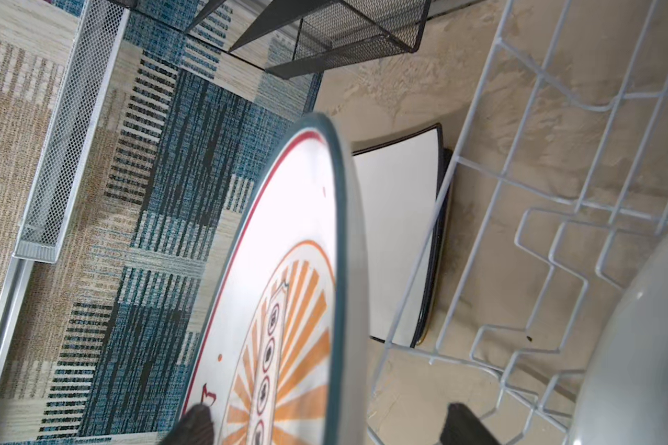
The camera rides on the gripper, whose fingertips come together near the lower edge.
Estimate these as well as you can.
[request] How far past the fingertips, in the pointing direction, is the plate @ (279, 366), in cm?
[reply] 2.6 centimetres.
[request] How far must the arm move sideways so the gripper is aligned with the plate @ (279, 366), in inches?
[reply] Left: 0.6 inches.
